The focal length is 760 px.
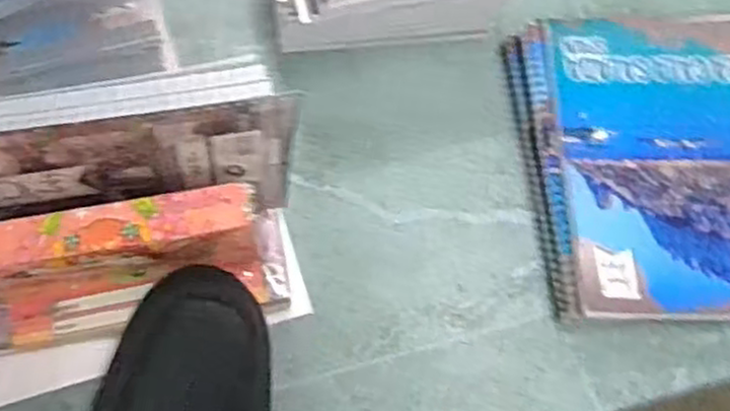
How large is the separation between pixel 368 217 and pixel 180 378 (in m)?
0.156

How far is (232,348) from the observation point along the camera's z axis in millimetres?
427

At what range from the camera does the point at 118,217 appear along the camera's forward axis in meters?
0.360

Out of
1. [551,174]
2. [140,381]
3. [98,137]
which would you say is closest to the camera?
[98,137]

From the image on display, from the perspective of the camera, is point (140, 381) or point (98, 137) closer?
point (98, 137)

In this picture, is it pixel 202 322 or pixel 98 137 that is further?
pixel 202 322

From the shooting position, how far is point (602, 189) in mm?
488

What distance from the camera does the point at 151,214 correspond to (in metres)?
0.358

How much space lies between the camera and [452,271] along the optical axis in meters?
0.488

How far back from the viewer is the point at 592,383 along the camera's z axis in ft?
1.556

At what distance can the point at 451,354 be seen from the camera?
0.471 metres

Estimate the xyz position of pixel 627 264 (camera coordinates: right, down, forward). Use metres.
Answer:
(0.151, 0.035, 0.471)

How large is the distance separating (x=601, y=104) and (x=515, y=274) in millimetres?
123

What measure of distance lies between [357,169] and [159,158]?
0.173 metres

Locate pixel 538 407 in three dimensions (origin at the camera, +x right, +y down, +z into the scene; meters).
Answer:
(0.100, 0.120, 0.467)

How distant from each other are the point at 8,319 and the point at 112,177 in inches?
5.13

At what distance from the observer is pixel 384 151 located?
0.512 metres

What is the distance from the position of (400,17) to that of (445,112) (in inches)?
2.95

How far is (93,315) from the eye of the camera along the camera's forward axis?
436mm

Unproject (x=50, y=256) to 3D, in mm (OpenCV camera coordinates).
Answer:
(-152, 24, 352)

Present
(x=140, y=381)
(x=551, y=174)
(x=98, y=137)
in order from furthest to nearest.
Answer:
(x=551, y=174), (x=140, y=381), (x=98, y=137)

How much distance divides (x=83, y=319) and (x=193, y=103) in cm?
19.2
